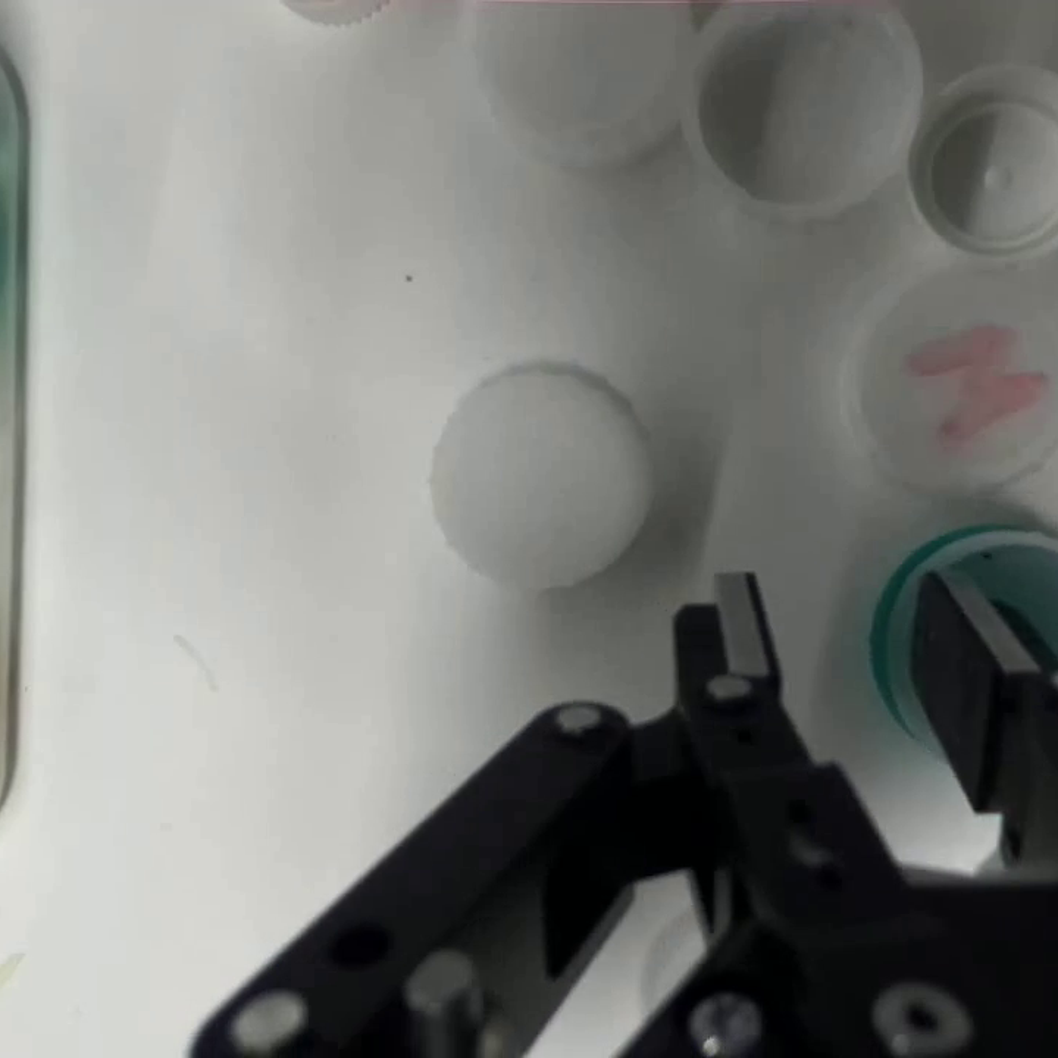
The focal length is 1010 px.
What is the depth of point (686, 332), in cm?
18.3
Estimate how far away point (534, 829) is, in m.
0.101
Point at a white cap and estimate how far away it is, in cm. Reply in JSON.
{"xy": [1010, 159], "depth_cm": 17.3}
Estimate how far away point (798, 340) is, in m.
0.181
